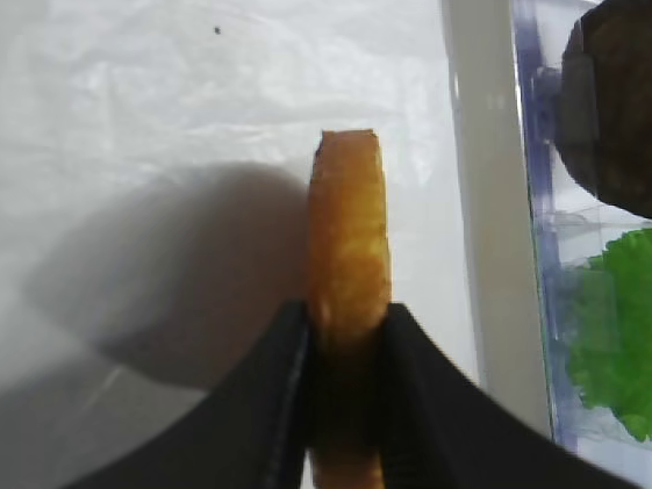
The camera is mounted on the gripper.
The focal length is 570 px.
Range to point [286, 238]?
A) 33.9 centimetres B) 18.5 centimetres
B
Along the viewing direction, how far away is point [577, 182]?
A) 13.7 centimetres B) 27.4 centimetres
B
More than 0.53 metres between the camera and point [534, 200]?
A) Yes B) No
B
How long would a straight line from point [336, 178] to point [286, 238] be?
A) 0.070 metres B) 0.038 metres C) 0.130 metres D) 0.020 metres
A
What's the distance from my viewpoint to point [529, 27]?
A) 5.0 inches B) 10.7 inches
B
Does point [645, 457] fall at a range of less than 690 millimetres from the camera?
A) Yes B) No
A
